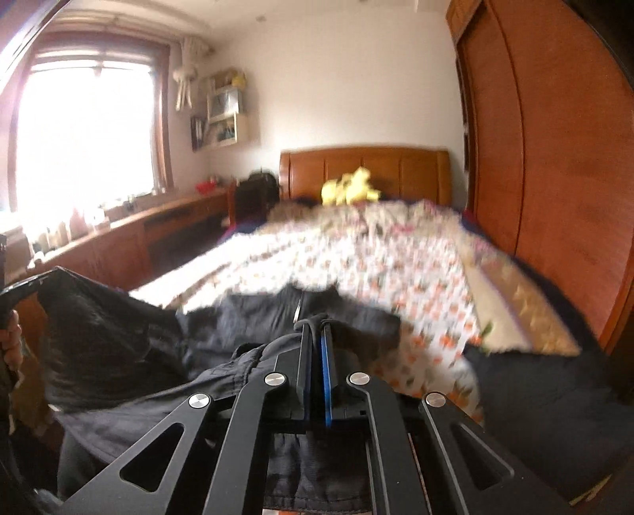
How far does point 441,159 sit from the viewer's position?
170.2 centimetres

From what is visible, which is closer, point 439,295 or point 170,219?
point 439,295

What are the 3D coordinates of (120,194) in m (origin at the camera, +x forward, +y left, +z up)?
(1.457, 1.640, 0.627)

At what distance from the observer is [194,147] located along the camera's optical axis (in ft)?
6.683

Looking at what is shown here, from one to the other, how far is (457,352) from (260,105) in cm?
249.7

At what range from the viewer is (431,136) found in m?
1.698

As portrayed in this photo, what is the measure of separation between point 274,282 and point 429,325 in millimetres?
524

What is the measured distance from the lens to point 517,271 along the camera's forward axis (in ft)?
1.987

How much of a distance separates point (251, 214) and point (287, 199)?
47.2cm

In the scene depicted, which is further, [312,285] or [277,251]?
[277,251]

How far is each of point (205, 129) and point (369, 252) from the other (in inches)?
84.17

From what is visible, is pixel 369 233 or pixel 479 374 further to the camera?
pixel 369 233

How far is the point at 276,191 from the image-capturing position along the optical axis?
2.117 meters

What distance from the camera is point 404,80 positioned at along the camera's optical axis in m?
1.538

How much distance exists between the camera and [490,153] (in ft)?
3.453

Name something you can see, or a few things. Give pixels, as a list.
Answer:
- dark cloth (535, 392)

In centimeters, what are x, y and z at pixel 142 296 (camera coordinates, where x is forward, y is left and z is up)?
(78.6, 70.1, -10.3)

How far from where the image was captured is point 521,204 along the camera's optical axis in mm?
770
